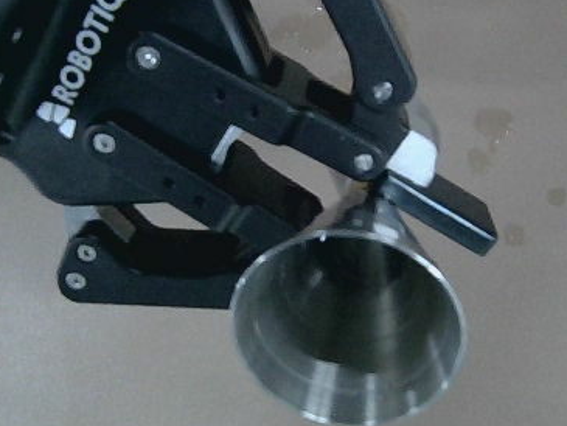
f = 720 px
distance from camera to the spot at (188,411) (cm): 41.2
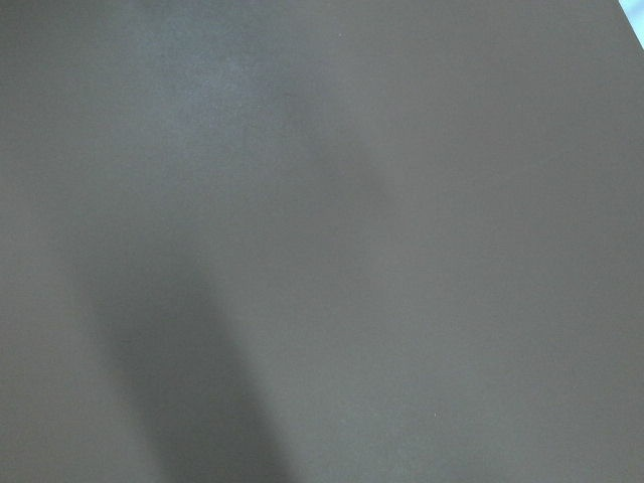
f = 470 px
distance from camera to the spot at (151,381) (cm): 37.8
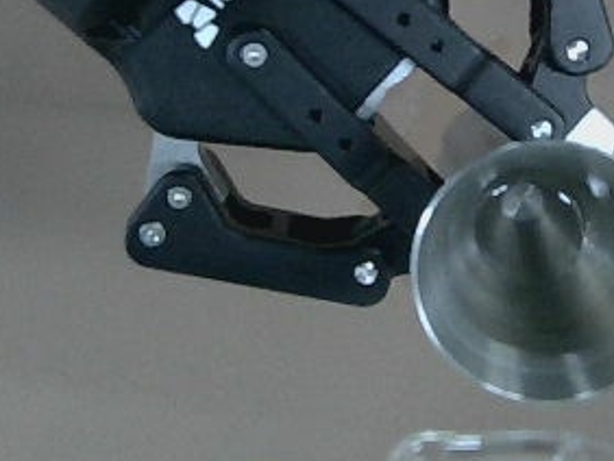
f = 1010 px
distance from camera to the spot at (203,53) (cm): 20.8
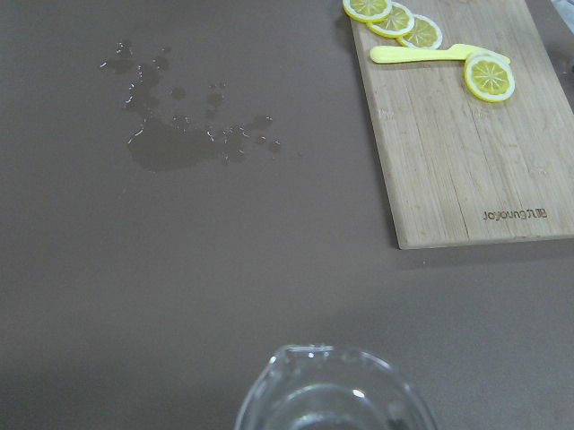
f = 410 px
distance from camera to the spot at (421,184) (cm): 40.7
